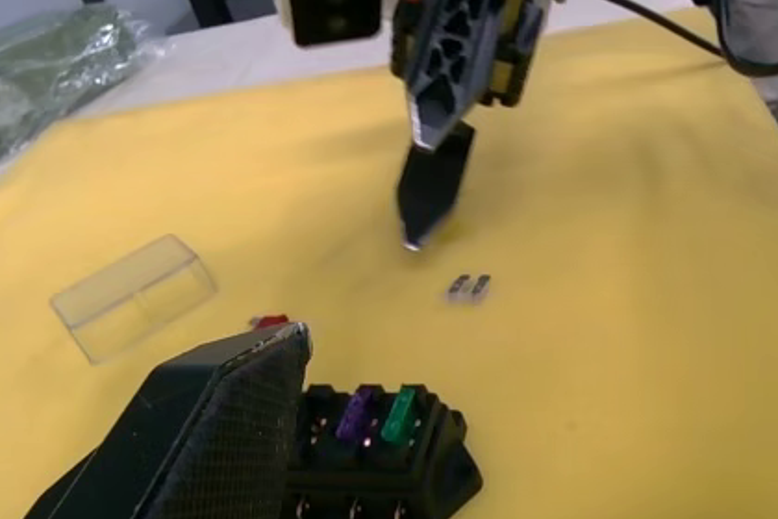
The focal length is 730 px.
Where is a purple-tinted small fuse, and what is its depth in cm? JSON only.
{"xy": [351, 430], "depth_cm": 22.3}
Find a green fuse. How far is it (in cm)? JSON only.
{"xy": [397, 430], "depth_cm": 21.8}
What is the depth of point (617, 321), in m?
0.280
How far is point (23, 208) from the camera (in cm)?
48.8
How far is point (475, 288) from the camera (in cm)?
31.5
